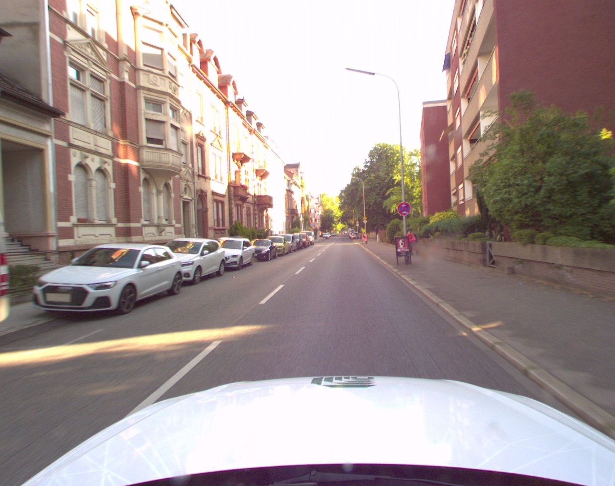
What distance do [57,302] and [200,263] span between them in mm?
5710

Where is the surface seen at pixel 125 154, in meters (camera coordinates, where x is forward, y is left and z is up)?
(18.39, 8.36, 4.05)

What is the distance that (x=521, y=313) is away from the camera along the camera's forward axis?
6226mm

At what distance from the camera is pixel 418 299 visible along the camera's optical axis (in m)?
8.50

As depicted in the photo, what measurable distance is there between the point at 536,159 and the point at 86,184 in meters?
16.3

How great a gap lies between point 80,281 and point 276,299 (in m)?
3.97

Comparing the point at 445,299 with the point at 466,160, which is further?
the point at 466,160

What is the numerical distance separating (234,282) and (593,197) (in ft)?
34.9

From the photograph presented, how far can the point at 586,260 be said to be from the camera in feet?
24.0

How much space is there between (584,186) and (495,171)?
3181 millimetres

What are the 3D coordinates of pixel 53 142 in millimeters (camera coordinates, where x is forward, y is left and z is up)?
(14192, 8916, 3526)

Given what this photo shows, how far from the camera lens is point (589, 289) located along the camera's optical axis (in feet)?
24.1

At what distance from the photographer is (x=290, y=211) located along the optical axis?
71514mm

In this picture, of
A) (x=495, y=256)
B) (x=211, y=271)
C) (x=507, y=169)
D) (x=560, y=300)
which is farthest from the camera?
(x=211, y=271)

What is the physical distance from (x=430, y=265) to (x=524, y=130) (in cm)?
682

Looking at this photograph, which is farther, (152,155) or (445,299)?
(152,155)

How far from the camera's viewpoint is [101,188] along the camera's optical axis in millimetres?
17203

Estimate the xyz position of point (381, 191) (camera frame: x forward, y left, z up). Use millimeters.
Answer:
(70016, -13917, 9565)

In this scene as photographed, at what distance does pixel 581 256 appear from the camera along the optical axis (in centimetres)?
746

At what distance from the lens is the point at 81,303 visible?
814 cm

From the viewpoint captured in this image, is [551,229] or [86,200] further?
[86,200]

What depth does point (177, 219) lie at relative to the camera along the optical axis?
922 inches

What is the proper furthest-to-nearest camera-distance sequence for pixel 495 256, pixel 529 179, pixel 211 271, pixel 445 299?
pixel 211 271
pixel 495 256
pixel 529 179
pixel 445 299
